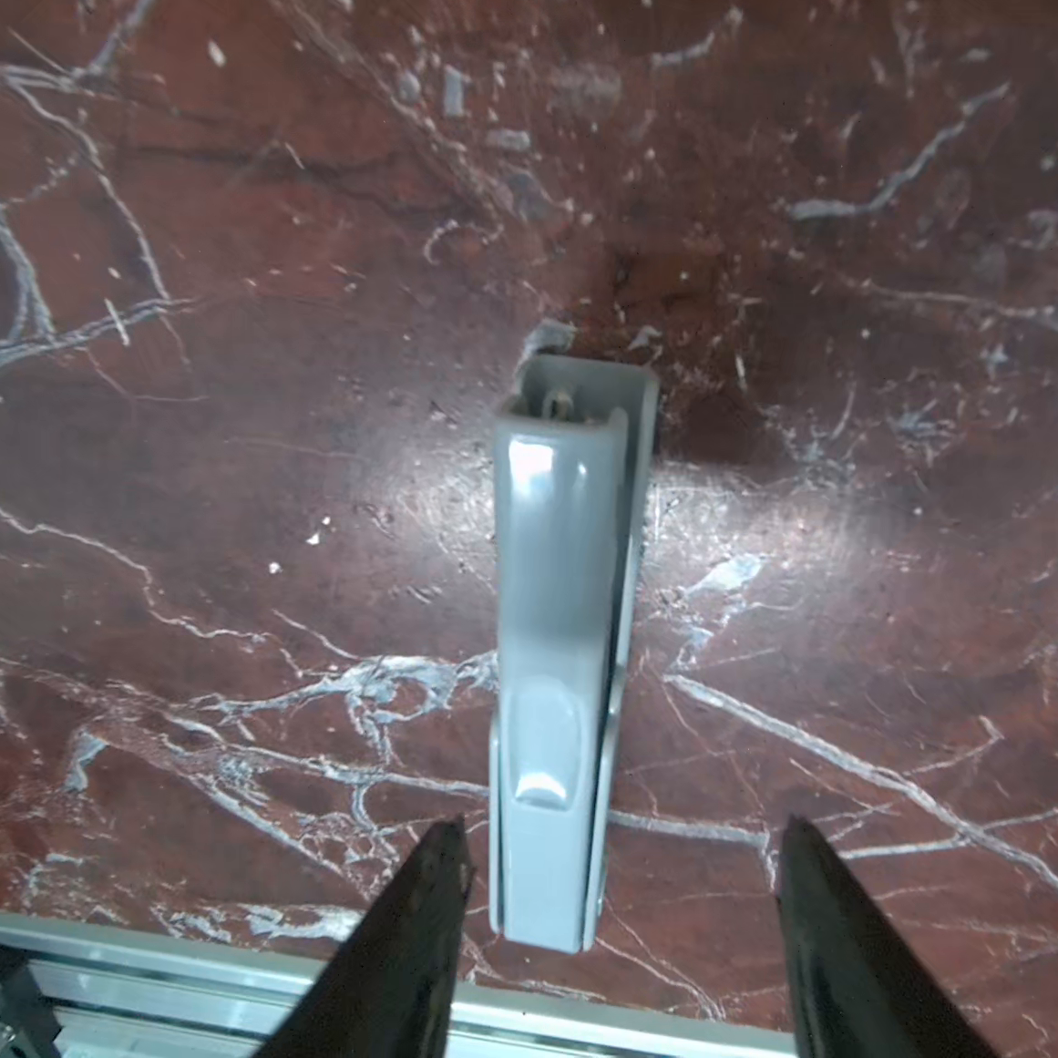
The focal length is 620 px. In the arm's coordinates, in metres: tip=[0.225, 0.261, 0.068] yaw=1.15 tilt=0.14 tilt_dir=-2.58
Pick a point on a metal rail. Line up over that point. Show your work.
Metal rail: pixel (610, 1017)
Where the gripper would land: (649, 627)
Gap right in the image: about -0.010 m
Gap up in the image: about -0.158 m
Image right, in the arm's axes = (cos(yaw), sin(yaw)) = (cos(1.15), sin(1.15)) = (0.408, 0.913)
Image up, in the arm's axes = (-sin(yaw), cos(yaw)) = (-0.913, 0.408)
Move = gap right * image right + gap up * image up = -0.010 * (0.408, 0.913) + (-0.158) * (-0.913, 0.408) = (0.140, -0.074) m
Target = tip + move = (0.225, 0.261) + (0.140, -0.074) = (0.365, 0.187) m
Length of the move = sqrt(0.140^2 + (-0.074)^2) = 0.158 m
Lined up already (within 0.02 m)? 0.158 >= 0.02, so no
